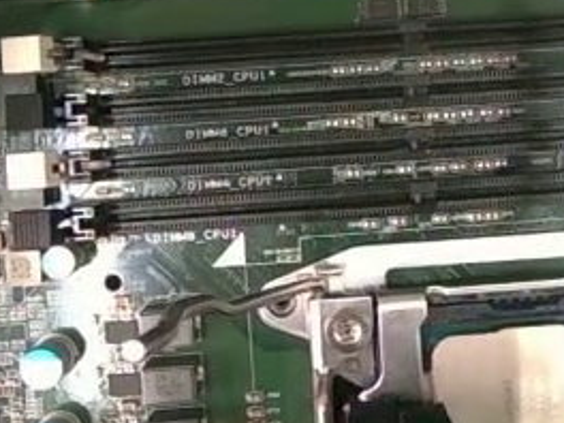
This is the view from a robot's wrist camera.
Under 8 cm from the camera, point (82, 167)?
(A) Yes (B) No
(B) No
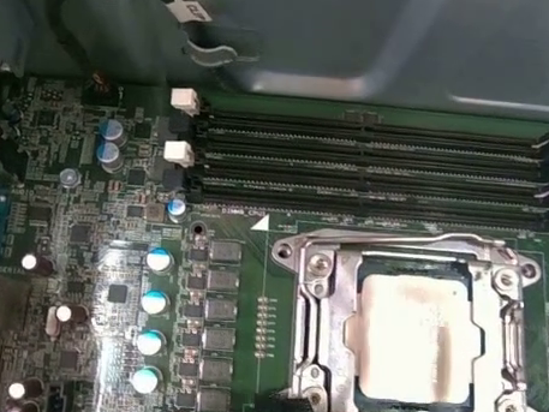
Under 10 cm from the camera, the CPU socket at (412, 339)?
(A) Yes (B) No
(B) No
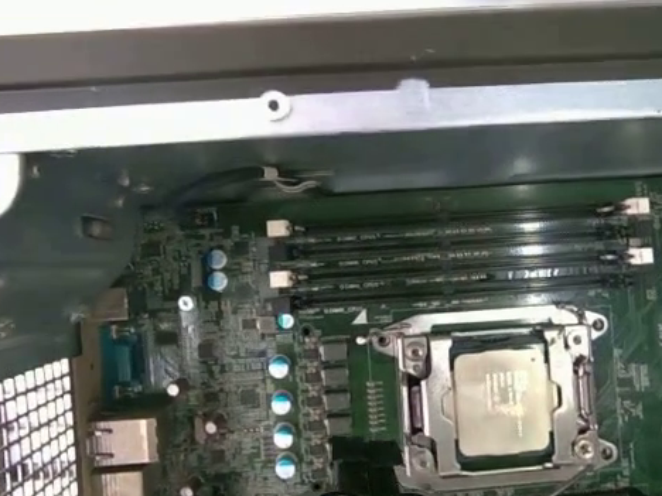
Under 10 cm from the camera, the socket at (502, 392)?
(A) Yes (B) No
(B) No
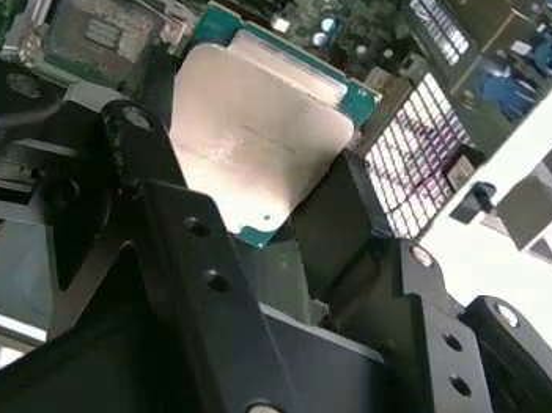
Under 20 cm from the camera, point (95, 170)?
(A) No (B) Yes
(B) Yes
